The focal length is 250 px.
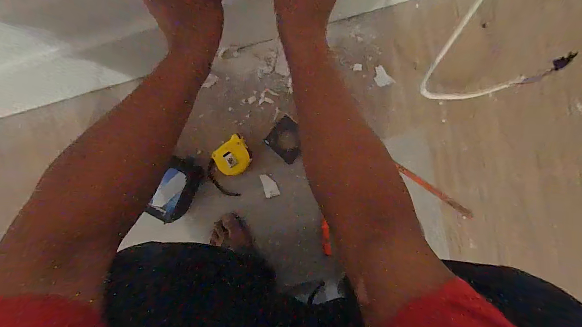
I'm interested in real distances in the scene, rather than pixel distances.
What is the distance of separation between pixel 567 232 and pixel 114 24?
104.5 centimetres

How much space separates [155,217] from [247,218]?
0.659 feet

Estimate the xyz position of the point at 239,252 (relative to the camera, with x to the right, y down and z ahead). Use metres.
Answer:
(-0.123, 0.212, 0.603)

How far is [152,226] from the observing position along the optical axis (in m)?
0.558

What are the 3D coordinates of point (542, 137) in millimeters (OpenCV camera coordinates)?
(541, -57, 544)

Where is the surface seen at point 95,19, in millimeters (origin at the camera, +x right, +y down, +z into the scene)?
(-295, -218, 381)

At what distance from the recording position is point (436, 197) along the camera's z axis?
0.572 m

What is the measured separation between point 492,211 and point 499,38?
0.365 meters

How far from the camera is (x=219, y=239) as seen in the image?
1.980ft

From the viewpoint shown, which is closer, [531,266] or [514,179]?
[514,179]

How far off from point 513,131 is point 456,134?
0.357 feet

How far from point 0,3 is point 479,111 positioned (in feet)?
2.587

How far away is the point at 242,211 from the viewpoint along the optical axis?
61.3cm

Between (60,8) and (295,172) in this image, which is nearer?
(60,8)

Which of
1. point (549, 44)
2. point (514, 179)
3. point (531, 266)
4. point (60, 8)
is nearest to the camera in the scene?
point (60, 8)

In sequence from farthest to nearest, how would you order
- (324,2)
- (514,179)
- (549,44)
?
1. (514,179)
2. (549,44)
3. (324,2)

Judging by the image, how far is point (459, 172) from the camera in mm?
569

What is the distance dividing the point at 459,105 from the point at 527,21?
19.1 centimetres

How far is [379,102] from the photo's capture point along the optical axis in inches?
22.03

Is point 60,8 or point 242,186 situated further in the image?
point 242,186

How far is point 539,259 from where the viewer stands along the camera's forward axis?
59.6 cm

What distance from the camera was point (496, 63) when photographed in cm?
50.5

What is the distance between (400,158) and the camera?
0.572 m
